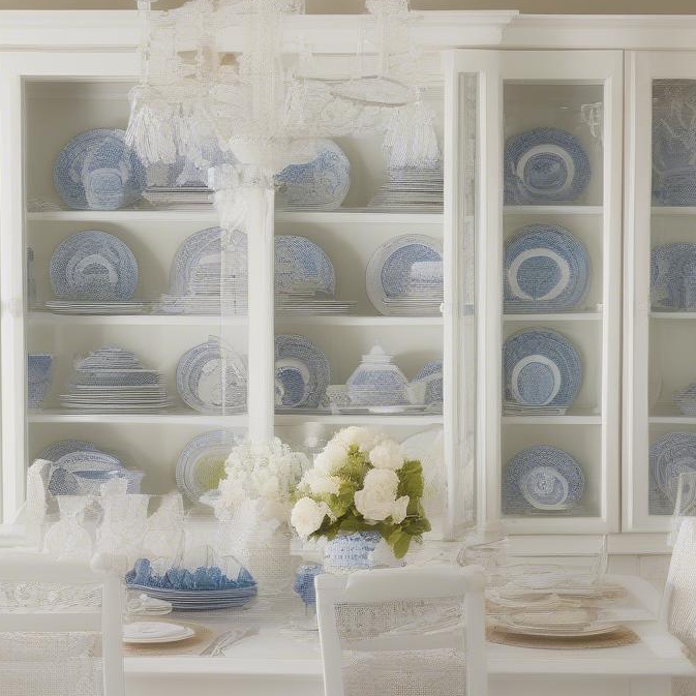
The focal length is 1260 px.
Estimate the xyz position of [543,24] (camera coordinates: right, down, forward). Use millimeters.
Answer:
(527, -872, 3446)

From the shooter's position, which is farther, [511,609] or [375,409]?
[375,409]

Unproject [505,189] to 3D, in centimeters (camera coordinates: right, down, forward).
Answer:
(44, -44, 353)

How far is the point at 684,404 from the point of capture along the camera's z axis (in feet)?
11.6

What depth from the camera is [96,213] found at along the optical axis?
362cm

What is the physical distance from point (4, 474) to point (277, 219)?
105 centimetres

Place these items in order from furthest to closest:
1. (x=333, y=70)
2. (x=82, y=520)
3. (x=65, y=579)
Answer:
(x=333, y=70) → (x=82, y=520) → (x=65, y=579)

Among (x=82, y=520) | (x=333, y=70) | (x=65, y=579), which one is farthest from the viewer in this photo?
(x=333, y=70)

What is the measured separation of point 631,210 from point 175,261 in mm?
1296

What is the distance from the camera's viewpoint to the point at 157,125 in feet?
8.16

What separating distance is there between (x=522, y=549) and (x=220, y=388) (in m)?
0.97

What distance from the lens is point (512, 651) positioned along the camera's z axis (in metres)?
2.44

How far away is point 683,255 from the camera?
3.52 m

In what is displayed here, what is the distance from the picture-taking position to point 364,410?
362 cm

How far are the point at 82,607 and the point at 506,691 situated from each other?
0.81 metres

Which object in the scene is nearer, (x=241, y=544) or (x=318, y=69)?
(x=241, y=544)

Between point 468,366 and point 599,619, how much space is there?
1017 mm

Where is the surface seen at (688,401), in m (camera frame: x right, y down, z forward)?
(0.95, 0.15, 3.53)

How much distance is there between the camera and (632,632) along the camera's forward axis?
8.39ft

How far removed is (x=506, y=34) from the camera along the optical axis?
3.45 meters

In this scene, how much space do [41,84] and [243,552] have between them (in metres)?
1.55

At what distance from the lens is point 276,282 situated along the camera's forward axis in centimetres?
357

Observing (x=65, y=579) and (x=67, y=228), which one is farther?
(x=67, y=228)
